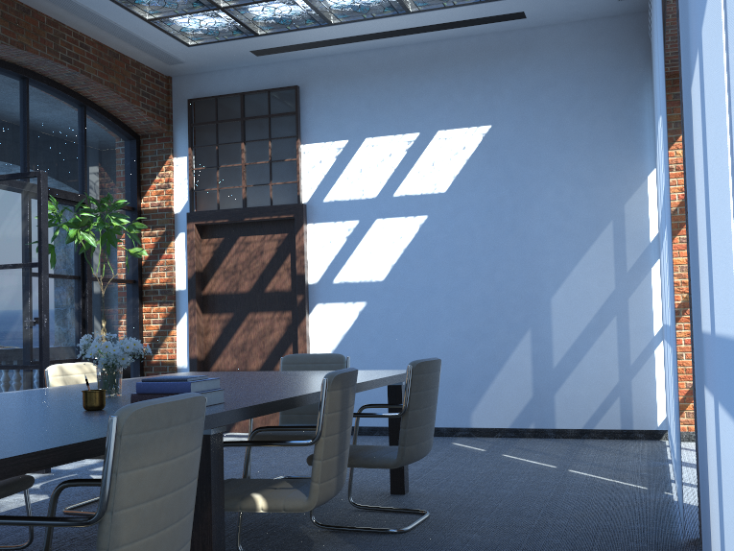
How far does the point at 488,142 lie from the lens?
848 cm

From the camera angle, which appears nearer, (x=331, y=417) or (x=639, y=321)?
(x=331, y=417)

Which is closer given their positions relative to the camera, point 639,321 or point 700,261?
point 700,261

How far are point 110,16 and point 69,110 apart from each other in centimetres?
129

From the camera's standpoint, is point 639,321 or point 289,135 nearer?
point 639,321

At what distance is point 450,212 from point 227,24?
2.82m

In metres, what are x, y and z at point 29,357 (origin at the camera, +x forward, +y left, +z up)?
(6.92, 2.77, -0.67)

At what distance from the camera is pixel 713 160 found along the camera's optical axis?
1.54m

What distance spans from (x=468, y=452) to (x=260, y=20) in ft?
14.5

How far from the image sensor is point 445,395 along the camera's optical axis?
848 cm

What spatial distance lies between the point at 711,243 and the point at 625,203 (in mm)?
6643

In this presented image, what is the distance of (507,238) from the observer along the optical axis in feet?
27.4

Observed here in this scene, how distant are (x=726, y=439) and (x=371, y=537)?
3218 millimetres

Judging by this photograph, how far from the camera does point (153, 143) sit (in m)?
9.62

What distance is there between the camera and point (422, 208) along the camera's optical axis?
28.4 feet

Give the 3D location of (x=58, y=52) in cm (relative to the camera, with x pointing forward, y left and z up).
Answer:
(782, 284, 205)

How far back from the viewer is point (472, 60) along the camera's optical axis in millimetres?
8570

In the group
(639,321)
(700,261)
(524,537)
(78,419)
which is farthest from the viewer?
(639,321)

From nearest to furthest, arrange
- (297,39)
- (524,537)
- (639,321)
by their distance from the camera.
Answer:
1. (524,537)
2. (639,321)
3. (297,39)

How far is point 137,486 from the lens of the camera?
2.19 metres

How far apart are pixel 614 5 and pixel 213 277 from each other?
495cm

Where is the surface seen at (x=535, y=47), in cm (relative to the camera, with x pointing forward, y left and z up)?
(837, -165, 223)

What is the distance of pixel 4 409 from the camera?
3.42m
